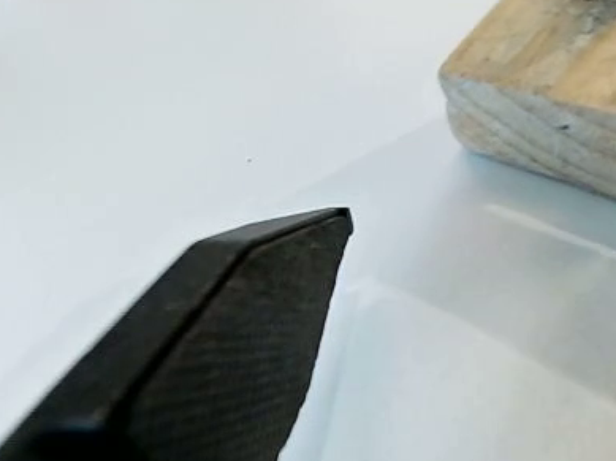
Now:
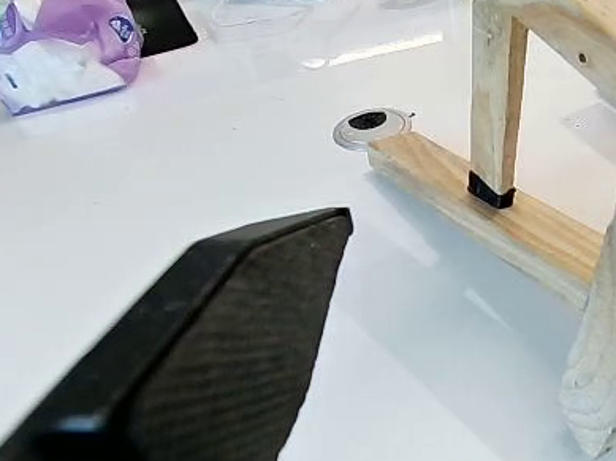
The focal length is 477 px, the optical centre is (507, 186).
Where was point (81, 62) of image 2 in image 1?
out of view
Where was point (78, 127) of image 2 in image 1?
out of view
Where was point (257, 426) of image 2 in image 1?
on the gripper
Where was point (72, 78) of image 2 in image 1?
out of view
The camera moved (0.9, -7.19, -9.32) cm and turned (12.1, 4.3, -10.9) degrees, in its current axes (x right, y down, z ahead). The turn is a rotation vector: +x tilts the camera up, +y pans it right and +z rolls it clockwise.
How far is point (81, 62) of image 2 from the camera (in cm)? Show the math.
Same point in image 1: out of view, so can't triangulate
Depth by eye ~ 42.7 cm
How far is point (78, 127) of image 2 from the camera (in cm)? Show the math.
Same point in image 1: out of view, so can't triangulate
Depth by eye ~ 39.4 cm
